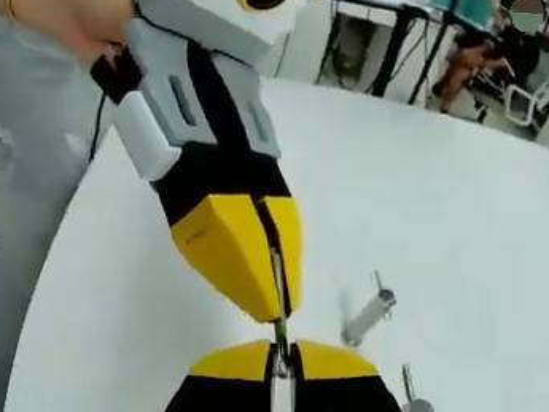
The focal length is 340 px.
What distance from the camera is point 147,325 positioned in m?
0.215

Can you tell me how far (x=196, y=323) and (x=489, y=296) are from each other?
0.285 metres

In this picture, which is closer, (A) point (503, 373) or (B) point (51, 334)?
(B) point (51, 334)

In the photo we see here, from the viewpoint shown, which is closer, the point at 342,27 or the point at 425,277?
the point at 425,277

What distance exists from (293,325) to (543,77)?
2.782m

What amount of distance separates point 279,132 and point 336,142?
7.5 cm

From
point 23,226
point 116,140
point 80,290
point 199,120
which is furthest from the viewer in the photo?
point 116,140

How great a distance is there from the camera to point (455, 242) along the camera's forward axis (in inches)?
13.29

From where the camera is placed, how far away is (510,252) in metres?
0.345

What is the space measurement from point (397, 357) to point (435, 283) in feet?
0.304

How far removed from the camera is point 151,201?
0.295 metres

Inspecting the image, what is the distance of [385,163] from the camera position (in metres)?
0.416

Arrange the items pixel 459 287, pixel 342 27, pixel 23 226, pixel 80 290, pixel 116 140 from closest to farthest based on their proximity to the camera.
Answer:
pixel 80 290 → pixel 23 226 → pixel 459 287 → pixel 116 140 → pixel 342 27

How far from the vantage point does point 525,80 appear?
71.16 inches

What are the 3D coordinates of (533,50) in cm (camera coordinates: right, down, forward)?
(191.8, -111.4, 173.2)

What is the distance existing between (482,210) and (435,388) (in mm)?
270

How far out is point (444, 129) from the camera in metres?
0.537

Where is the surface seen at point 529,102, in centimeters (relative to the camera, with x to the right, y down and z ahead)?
(185.8, -72.6, 185.6)

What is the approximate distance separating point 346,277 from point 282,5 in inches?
8.57

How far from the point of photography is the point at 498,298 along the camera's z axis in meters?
0.291

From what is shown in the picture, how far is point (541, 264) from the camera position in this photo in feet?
1.122

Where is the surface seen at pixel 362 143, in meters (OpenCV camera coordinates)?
(0.117, -0.082, 0.437)

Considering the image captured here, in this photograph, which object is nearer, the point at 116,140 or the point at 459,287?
the point at 459,287
